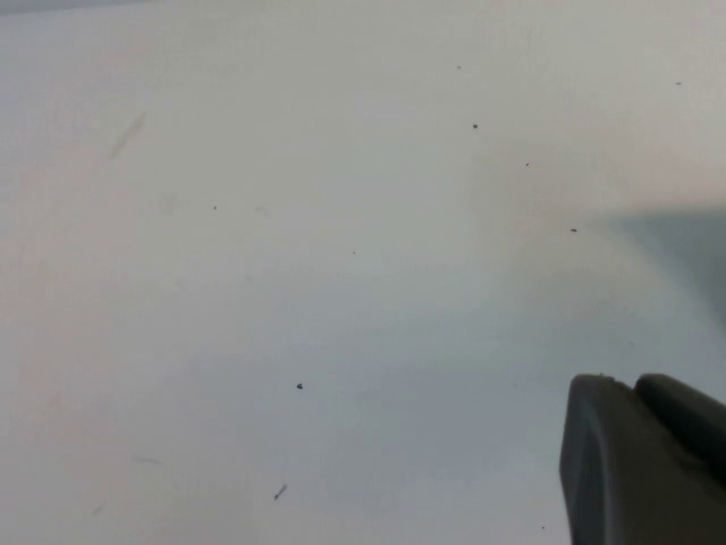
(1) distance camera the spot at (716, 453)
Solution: 8cm.
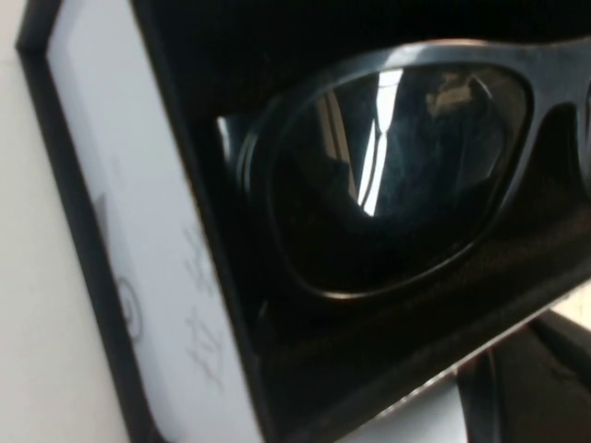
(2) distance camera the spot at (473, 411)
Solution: 10cm.
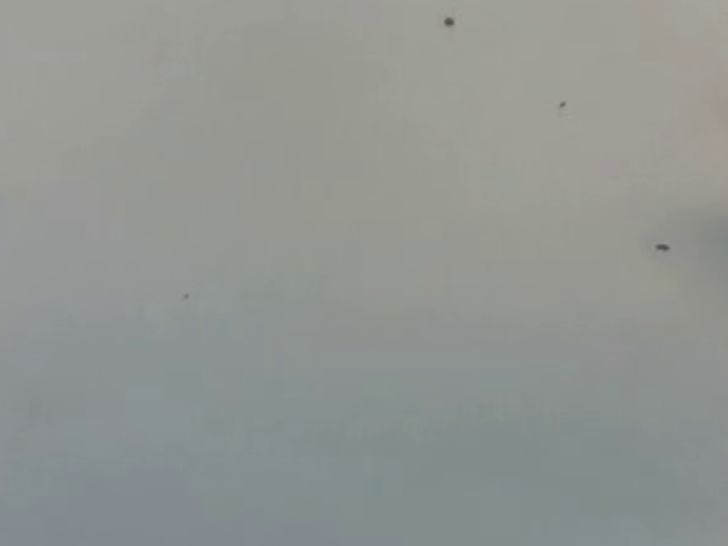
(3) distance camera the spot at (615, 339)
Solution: 33cm.
